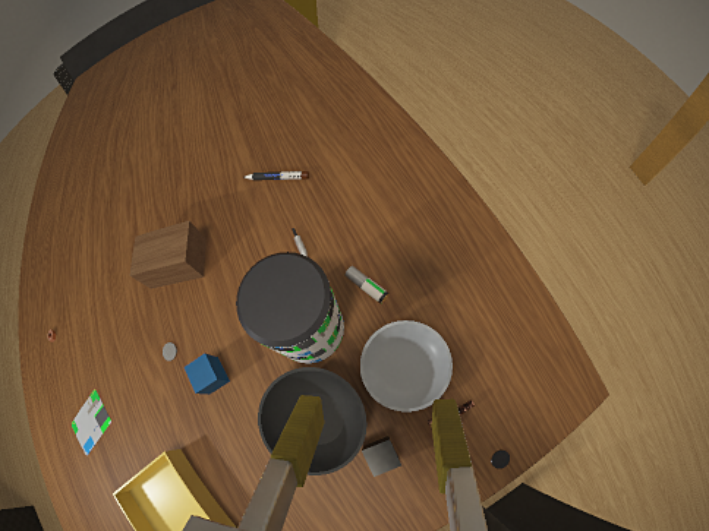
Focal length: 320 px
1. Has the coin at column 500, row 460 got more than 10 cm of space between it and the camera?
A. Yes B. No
A.
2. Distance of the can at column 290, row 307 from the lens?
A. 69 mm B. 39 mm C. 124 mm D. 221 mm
D.
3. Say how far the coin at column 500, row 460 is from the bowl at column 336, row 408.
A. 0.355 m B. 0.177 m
B.
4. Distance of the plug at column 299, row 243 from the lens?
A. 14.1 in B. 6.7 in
A.
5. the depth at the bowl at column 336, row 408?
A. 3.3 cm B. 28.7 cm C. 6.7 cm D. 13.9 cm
B.
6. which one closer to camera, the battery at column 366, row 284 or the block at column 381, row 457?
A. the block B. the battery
A.
